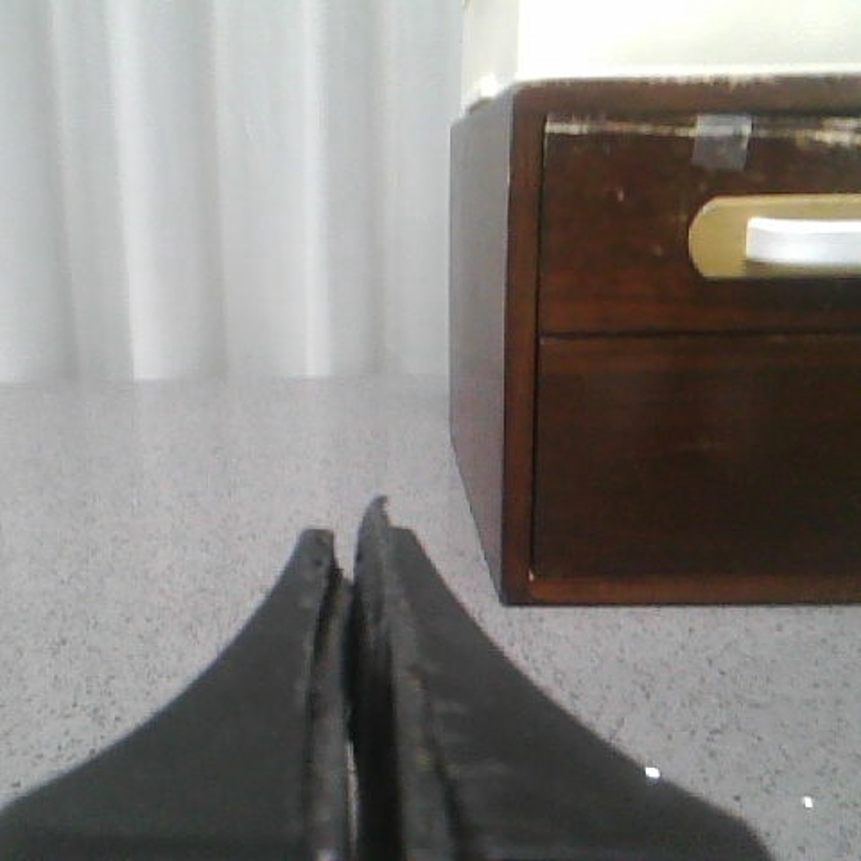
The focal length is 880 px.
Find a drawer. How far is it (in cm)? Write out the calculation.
Position in the image: (714, 467)
Opposite edges: (731, 336), (731, 600)
Size in pixels = 600 - 336 = 264 px
Actual size ≈ 11.1 cm
Depth = focal length × actual size / size in pixels = 880 × 11.1 / 264 = 37.0 cm
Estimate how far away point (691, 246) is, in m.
0.33
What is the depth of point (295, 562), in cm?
11.5
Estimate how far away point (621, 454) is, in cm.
35.5
